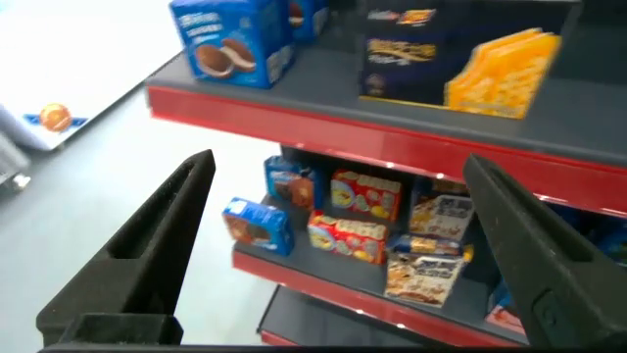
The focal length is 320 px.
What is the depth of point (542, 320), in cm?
8.3
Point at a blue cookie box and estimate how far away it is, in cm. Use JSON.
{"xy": [249, 21], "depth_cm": 31.1}
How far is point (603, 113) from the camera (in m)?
0.27
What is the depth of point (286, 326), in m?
0.93
